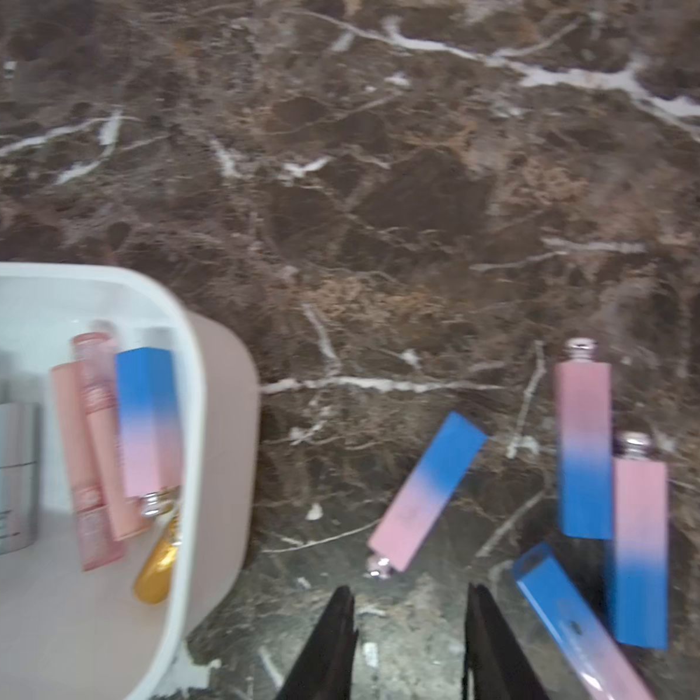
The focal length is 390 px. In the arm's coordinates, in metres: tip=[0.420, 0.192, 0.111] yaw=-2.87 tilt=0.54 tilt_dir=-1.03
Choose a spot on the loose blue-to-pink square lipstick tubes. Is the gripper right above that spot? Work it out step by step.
Loose blue-to-pink square lipstick tubes: at (428, 490)
Going straight down, the gripper lands at: (438, 482)
Gap right in the picture ≈ -0.004 m
Gap up in the picture ≈ -0.004 m
Picture right, in the arm's axes = (cos(yaw), sin(yaw)) = (cos(-2.87), sin(-2.87)) = (-0.963, -0.268)
Picture up, in the arm's axes = (-sin(yaw), cos(yaw)) = (0.268, -0.963)
Move = gap right × picture right + gap up × picture up = -0.004 × (-0.963, -0.268) + (-0.004) × (0.268, -0.963) = (0.003, 0.005) m
Goal = tip + move = (0.420, 0.192) + (0.003, 0.005) = (0.423, 0.197) m
Distance to move = √(0.003² + 0.005²) = 0.006 m
Lined up (within 0.02 m)? 0.006 < 0.02, so yes
